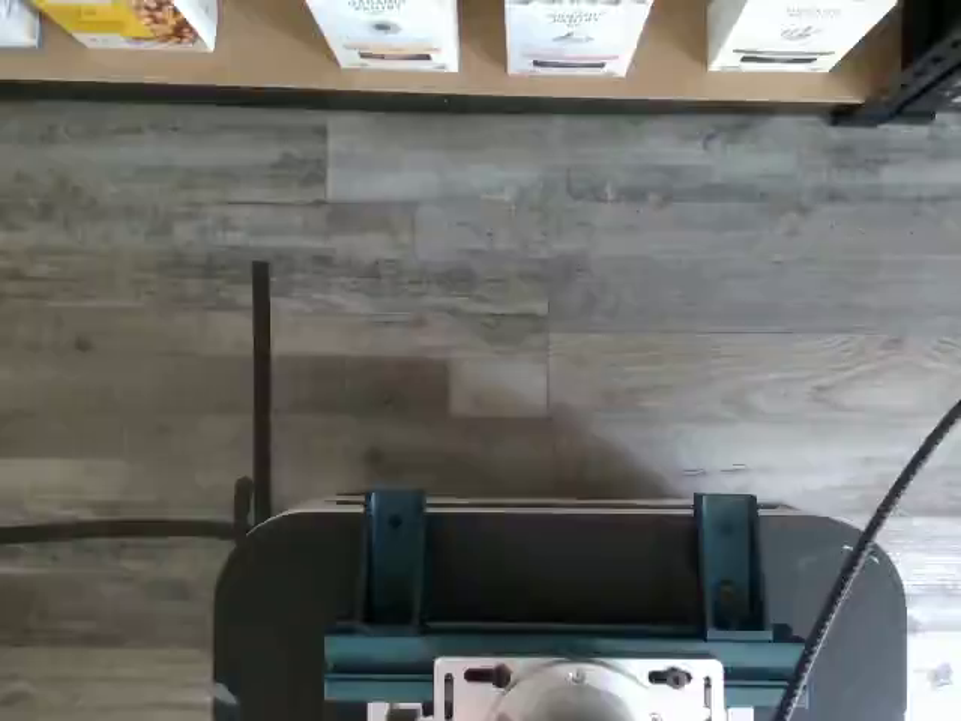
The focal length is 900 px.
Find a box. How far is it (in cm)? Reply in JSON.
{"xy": [799, 36], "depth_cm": 81.2}
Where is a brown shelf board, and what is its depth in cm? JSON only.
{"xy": [272, 45], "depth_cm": 93.0}
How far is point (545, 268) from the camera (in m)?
0.992
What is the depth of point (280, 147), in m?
1.000
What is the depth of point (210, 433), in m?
1.009
